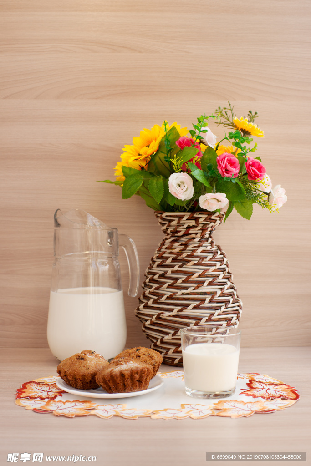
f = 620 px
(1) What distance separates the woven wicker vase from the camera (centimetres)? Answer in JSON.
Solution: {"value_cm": 93}
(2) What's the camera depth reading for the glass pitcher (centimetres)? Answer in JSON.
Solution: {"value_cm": 92}
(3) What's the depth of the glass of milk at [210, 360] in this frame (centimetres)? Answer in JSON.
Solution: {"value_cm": 79}
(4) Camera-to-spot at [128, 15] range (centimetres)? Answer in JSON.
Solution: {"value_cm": 107}
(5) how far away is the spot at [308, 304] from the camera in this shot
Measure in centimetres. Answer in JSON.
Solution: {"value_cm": 109}
